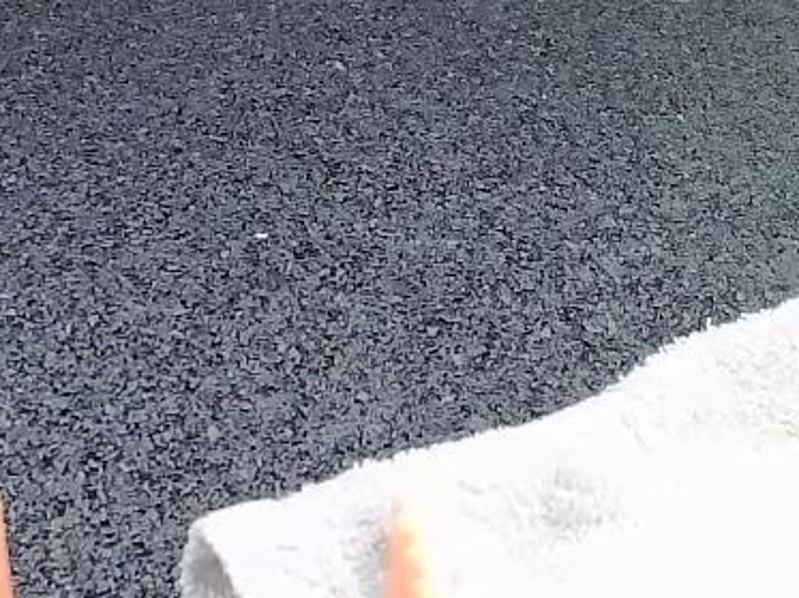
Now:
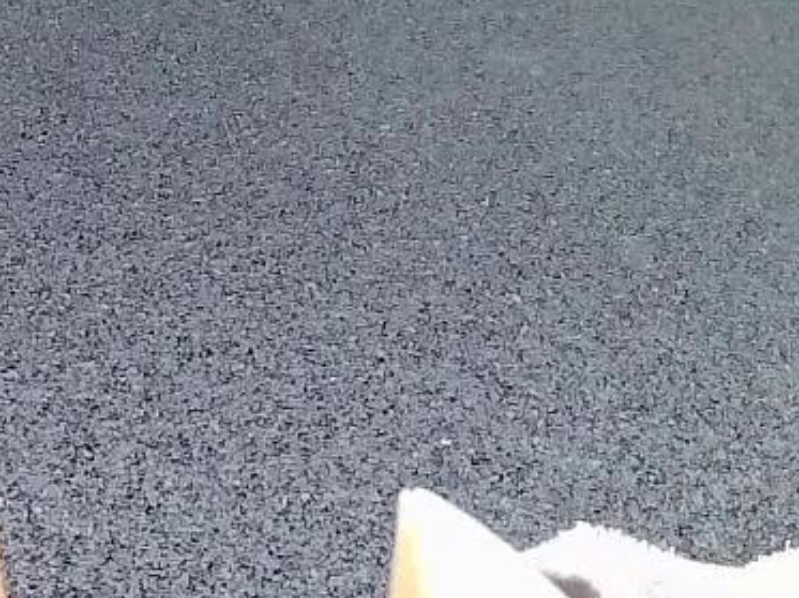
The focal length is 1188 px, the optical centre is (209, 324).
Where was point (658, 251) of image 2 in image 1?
[509, 1]
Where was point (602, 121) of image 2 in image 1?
out of view
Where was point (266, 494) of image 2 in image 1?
[47, 321]
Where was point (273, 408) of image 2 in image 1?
[51, 221]
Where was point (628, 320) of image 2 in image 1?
[478, 77]
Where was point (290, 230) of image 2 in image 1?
[67, 24]
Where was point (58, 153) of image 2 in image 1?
out of view
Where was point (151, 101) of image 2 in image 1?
out of view
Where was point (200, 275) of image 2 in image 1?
out of view
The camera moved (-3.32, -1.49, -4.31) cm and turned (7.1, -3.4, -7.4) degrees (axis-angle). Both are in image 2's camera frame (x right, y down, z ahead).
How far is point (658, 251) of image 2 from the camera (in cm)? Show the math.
In image 1: (509, 1)
Lens distortion: too large to triangulate
Depth ≈ 34.3 cm
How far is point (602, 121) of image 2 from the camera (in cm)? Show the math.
In image 1: out of view, so can't triangulate
Depth ≈ 38.2 cm
